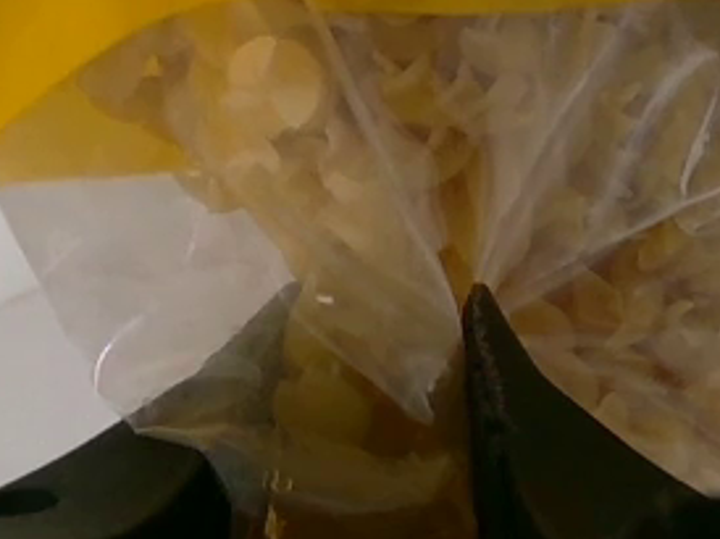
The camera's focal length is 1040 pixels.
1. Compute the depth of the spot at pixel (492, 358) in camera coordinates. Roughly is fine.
Somewhere near 0.11 metres.
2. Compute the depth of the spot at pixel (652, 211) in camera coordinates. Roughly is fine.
Somewhere near 0.15 metres.
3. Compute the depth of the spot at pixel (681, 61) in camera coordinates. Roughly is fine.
Somewhere near 0.16 metres.
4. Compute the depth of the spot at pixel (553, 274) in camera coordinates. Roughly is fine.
Somewhere near 0.15 metres.
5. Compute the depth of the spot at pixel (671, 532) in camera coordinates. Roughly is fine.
Somewhere near 0.03 metres.
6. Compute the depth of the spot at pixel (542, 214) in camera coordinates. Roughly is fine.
Somewhere near 0.14 metres.
